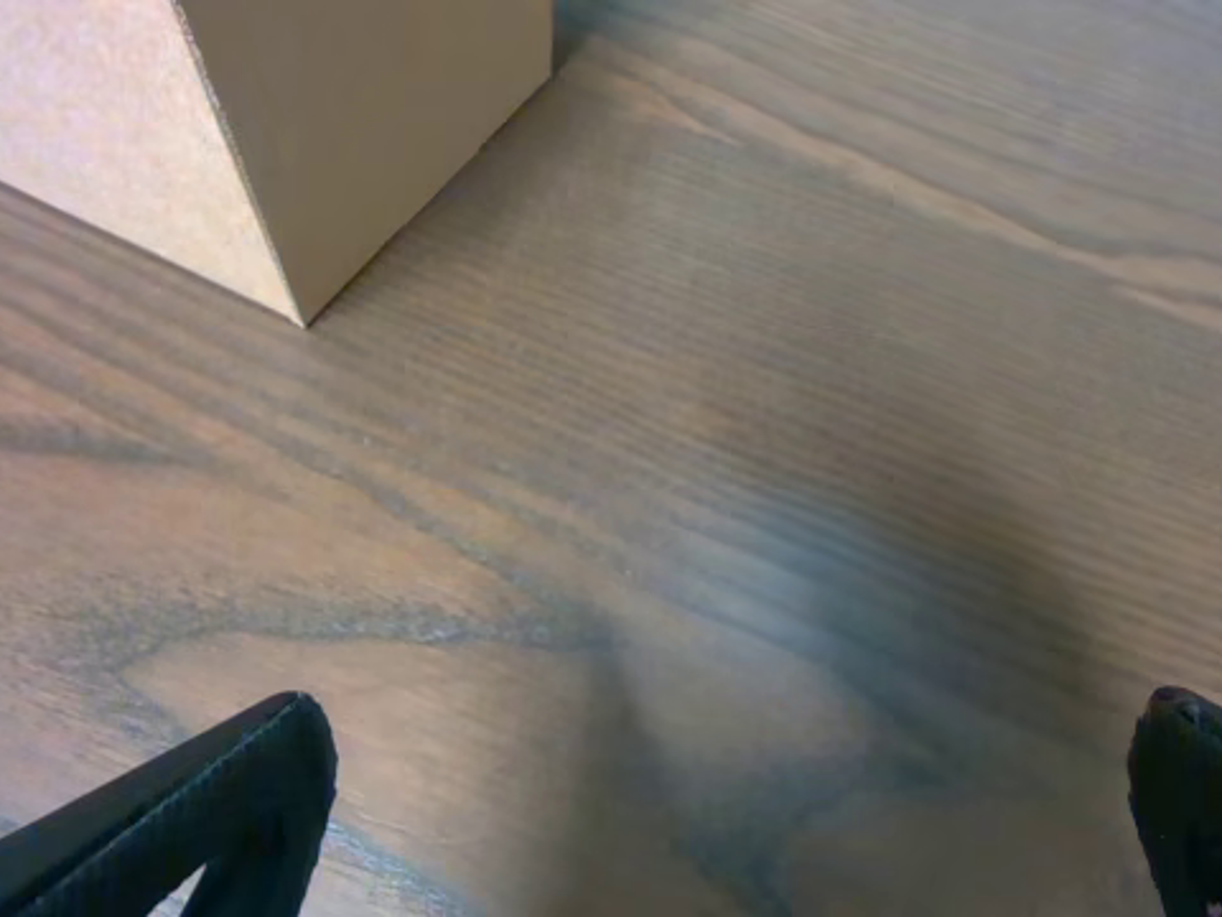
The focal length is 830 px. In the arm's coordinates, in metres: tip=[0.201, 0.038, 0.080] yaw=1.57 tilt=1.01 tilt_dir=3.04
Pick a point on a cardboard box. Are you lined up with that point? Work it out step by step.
Cardboard box: pixel (240, 128)
Where the gripper would land if lowered straight down: (649, 861)
Error right in the picture ≈ -0.100 m
Error up in the picture ≈ 0.128 m
Picture right, in the arm's axes = (cos(yaw), sin(yaw)) = (cos(1.57), sin(1.57)) = (0.001, 1.000)
Picture up, in the arm's axes = (-sin(yaw), cos(yaw)) = (-1.000, 0.001)
Move = error right × picture right + error up × picture up = -0.100 × (0.001, 1.000) + 0.128 × (-1.000, 0.001) = (-0.128, -0.100) m
New position = tip + move = (0.201, 0.038) + (-0.128, -0.100) = (0.073, -0.062) m
Distance to move = √((-0.128)² + (-0.100)²) = 0.162 m
Lined up (within 0.02 m)? 0.162 ≥ 0.02, so no
